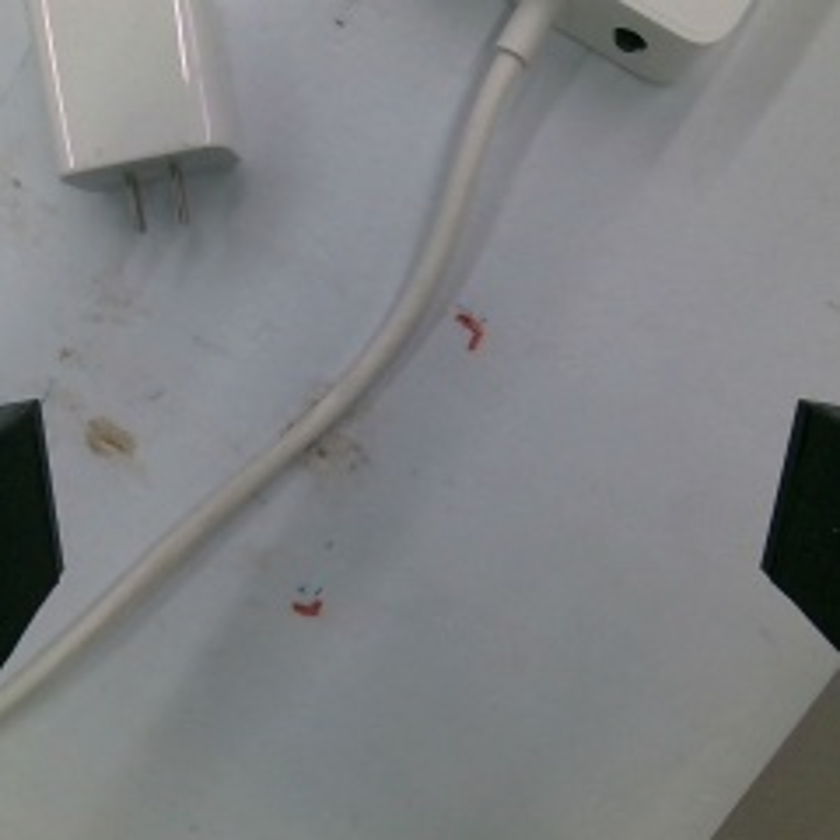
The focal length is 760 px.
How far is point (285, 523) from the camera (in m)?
0.231
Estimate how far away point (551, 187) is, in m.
0.213
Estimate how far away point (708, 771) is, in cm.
23.1
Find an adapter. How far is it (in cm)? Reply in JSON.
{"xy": [127, 50], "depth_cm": 19.0}
